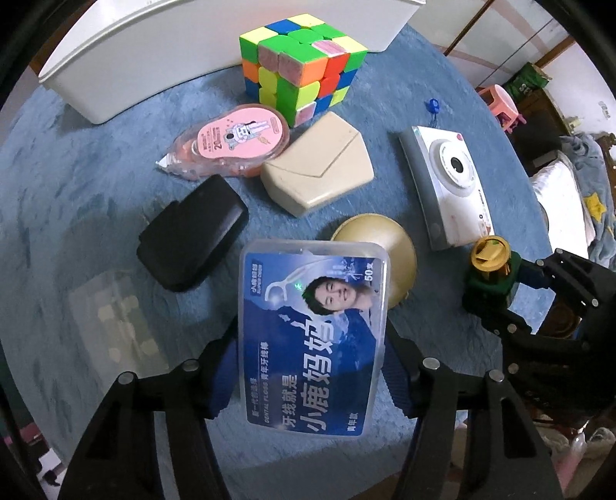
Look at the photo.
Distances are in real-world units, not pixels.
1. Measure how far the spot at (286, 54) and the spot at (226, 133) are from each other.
5.5 cm.
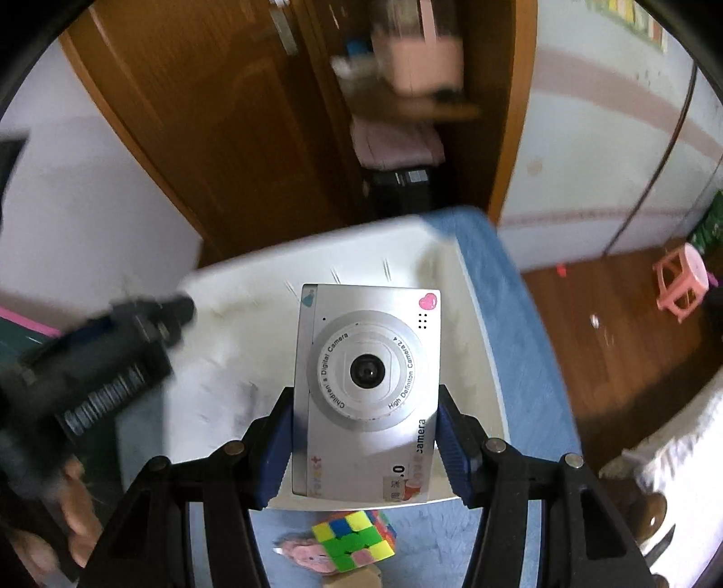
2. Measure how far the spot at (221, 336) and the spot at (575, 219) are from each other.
105.5 cm.
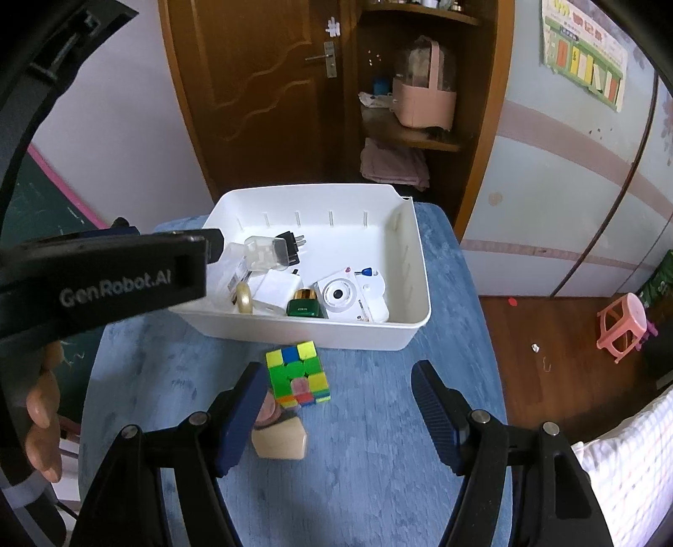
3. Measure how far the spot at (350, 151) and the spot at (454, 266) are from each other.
103.2 cm.
